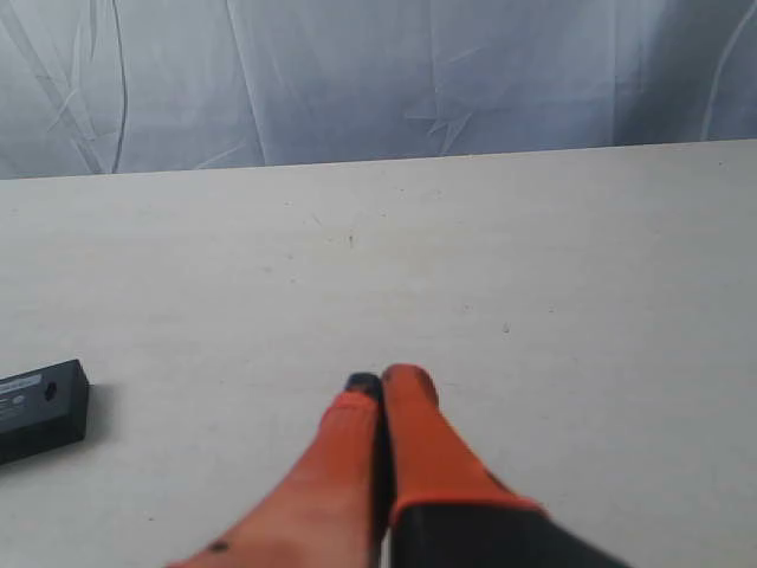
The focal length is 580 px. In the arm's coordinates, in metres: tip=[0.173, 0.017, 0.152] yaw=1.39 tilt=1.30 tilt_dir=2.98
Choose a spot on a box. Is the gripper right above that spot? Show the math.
Box: pixel (39, 411)
Spot straight below the gripper: below the picture
Gap right in the picture ~ -0.207 m
Gap up in the picture ~ 0.153 m
Picture right, in the arm's axes = (cos(yaw), sin(yaw)) = (cos(1.39), sin(1.39)) = (0.180, 0.984)
Picture up, in the arm's axes = (-sin(yaw), cos(yaw)) = (-0.984, 0.180)
Move = gap right * picture right + gap up * picture up = -0.207 * (0.180, 0.984) + 0.153 * (-0.984, 0.180) = (-0.188, -0.176) m
Goal = tip + move = (0.173, 0.017) + (-0.188, -0.176) = (-0.015, -0.159) m
Distance to move = sqrt((-0.188)**2 + (-0.176)**2) = 0.258 m
Lined up (within 0.02 m)? 0.258 >= 0.02, so no
